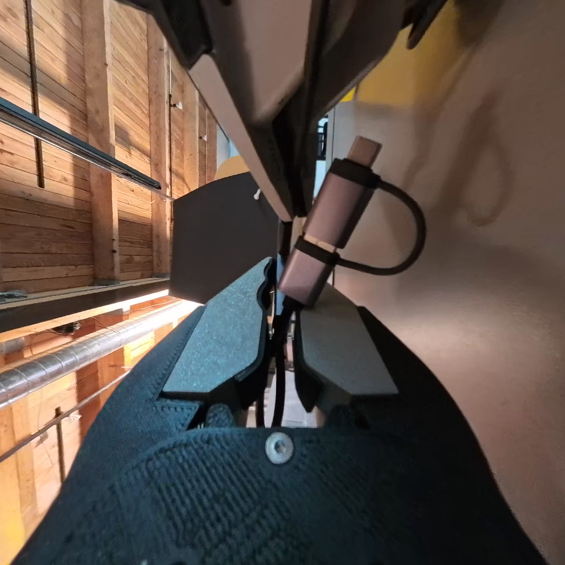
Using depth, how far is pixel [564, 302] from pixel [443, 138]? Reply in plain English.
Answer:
Approximately 9.5 centimeters.
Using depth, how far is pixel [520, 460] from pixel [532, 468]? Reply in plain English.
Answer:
Approximately 0.3 centimeters.
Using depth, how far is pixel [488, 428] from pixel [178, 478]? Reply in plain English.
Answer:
Approximately 10.0 centimeters.
